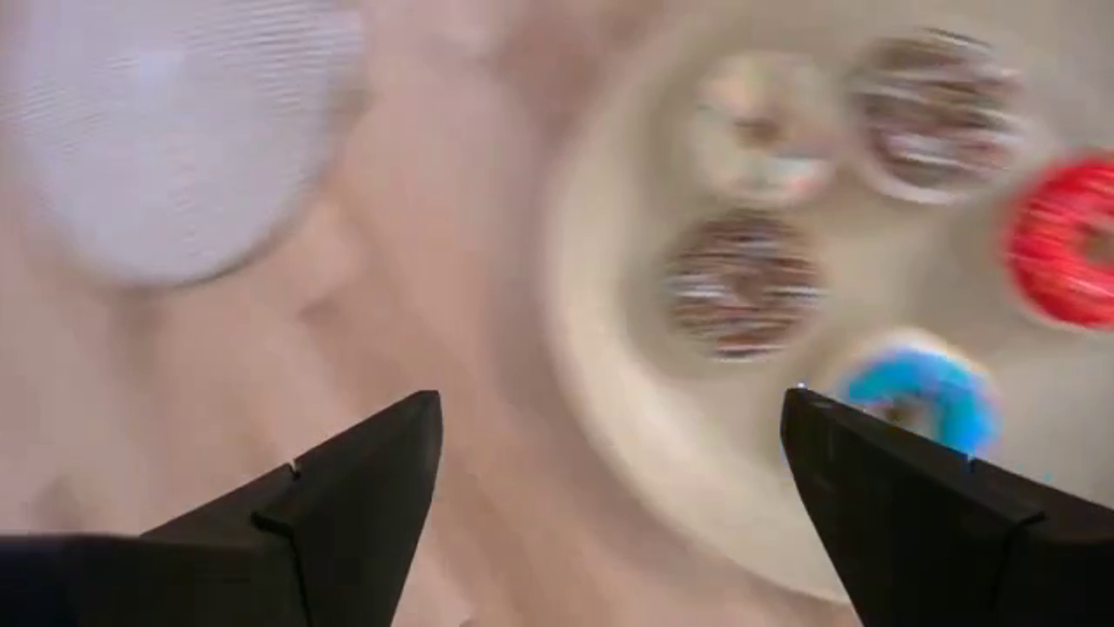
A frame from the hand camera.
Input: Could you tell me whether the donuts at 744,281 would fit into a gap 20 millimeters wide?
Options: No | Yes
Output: No
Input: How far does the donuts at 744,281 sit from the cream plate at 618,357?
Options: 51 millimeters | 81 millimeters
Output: 51 millimeters
